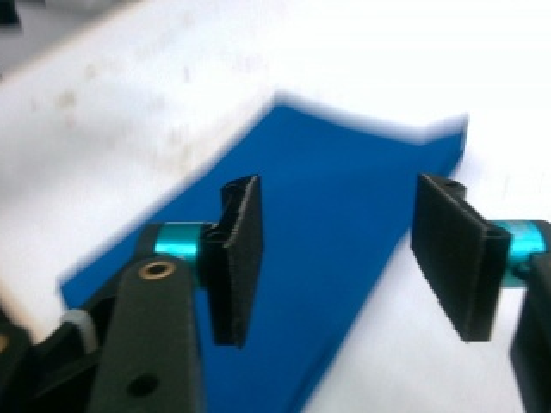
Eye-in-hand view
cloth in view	Yes
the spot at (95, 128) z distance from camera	411 millimetres
